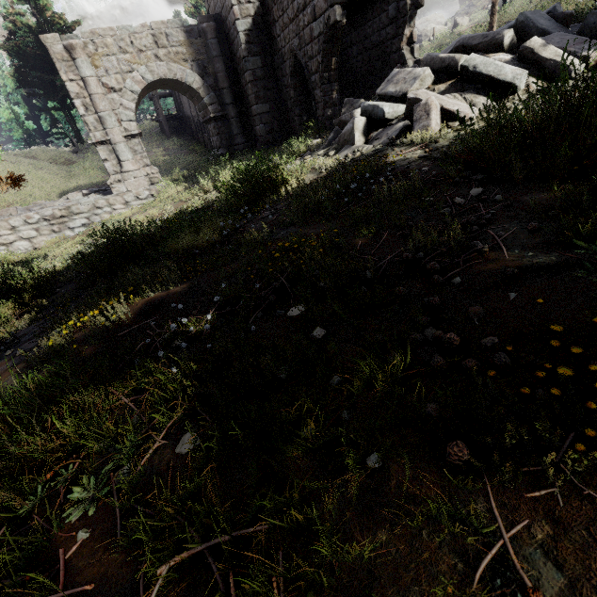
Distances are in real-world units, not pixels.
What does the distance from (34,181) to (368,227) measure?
84.8 feet

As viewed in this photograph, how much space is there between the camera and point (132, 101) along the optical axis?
13.5 meters

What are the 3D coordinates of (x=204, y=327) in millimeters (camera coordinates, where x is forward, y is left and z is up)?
(2245, 696, -213)

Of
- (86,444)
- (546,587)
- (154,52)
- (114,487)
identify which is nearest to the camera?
(546,587)

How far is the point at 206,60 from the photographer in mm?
14169

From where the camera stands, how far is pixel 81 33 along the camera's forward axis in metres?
12.2

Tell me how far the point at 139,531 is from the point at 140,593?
220 millimetres

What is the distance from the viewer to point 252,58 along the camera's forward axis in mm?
12624

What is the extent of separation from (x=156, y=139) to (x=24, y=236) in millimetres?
22651

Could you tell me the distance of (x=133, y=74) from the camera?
13.2 meters

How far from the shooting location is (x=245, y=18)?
12.0 m

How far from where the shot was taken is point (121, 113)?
1356 centimetres

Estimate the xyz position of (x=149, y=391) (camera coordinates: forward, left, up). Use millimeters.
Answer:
(1962, 969, -603)

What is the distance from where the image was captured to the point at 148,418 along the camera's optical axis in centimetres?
179

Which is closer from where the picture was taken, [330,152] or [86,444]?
[86,444]

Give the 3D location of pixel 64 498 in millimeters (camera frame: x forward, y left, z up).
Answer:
(1635, 1265, -1083)

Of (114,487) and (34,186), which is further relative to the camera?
(34,186)

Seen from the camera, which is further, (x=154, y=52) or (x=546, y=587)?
(x=154, y=52)

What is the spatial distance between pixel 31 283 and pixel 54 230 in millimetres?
8477

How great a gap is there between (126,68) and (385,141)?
45.3 feet

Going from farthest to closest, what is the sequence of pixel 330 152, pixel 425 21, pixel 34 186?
pixel 425 21 > pixel 34 186 > pixel 330 152

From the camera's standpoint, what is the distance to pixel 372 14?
1102 cm

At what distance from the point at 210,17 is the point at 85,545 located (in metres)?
18.7
